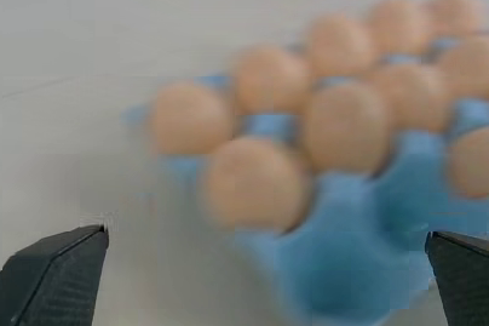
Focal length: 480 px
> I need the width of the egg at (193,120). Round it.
approx. 4 cm
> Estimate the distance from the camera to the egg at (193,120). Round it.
approx. 20 cm
